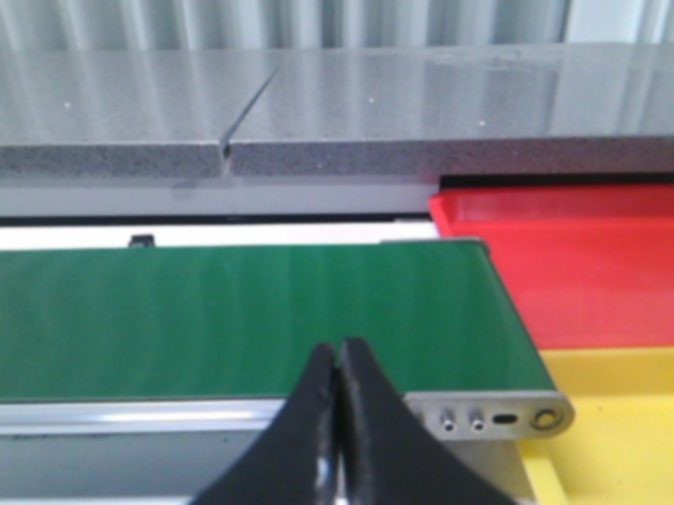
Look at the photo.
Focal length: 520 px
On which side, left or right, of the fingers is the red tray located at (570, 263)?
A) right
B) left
A) right
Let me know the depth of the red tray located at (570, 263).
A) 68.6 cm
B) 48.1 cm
B) 48.1 cm
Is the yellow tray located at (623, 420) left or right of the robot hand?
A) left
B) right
B) right
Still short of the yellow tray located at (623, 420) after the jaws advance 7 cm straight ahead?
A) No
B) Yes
B) Yes
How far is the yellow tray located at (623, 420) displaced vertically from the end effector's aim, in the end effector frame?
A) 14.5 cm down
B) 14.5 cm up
A) 14.5 cm down
